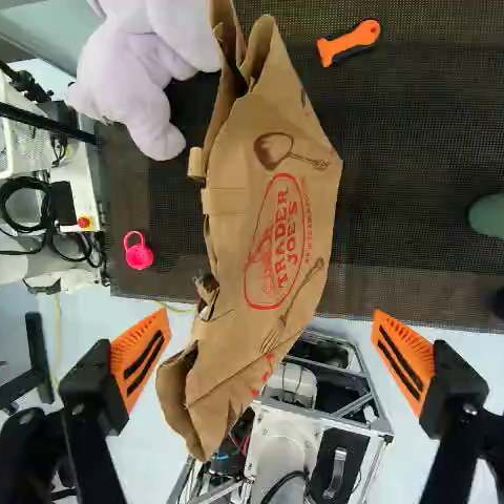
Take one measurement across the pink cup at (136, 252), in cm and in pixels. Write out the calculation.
Real size ~ 8.5 cm
Edges: (127, 233), (144, 267)
Size in the image = sqrt((144 - 127)**2 + (267 - 233)**2) = 38 px
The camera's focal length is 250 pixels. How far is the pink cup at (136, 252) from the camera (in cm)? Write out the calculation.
Distance = focal length * real size / size in the image = 250 * 8.5 / 38 = 55.9 cm
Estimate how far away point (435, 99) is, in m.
0.432
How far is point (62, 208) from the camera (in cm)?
70.7
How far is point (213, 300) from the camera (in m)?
0.216
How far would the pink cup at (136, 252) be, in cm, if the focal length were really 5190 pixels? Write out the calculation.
Distance = focal length * real size / size in the image = 5190 * 8.5 / 38 = 1160.9 cm
